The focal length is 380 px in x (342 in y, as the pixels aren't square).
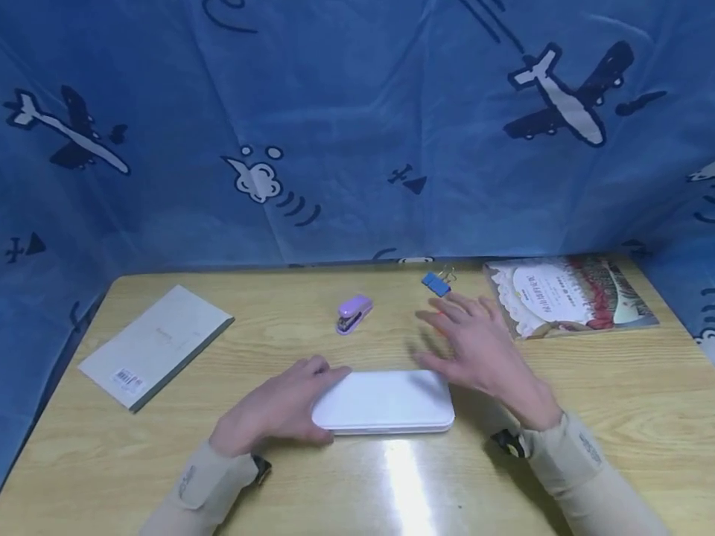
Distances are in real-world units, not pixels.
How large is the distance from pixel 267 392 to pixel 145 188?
379 mm

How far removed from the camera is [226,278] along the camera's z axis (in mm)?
716

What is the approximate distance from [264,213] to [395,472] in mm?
446

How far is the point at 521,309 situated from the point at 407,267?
0.703ft

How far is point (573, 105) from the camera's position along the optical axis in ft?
1.448

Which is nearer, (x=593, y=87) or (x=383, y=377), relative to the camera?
(x=593, y=87)

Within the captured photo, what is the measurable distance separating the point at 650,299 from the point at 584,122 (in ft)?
1.246

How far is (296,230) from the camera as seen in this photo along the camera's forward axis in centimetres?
62.5

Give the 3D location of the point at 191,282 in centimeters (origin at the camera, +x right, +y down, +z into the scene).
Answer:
(-31.4, 3.0, 70.7)

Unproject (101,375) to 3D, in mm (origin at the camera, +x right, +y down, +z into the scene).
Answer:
(-396, 186, 577)

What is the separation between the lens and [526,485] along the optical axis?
46.2 cm

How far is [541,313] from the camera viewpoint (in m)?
0.615

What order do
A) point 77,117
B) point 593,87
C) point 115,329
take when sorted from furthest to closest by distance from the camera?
point 115,329 → point 77,117 → point 593,87

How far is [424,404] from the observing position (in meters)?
0.499

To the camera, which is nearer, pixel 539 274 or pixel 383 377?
pixel 383 377

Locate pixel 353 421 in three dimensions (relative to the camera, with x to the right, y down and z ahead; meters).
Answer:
(-0.005, 0.221, 0.487)

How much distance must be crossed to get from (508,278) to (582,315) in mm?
129

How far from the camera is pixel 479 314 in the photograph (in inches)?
18.85

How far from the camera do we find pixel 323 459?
484 mm

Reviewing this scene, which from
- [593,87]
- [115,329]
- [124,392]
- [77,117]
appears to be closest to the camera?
[593,87]

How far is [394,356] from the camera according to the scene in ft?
1.944

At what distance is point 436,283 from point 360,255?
0.147m
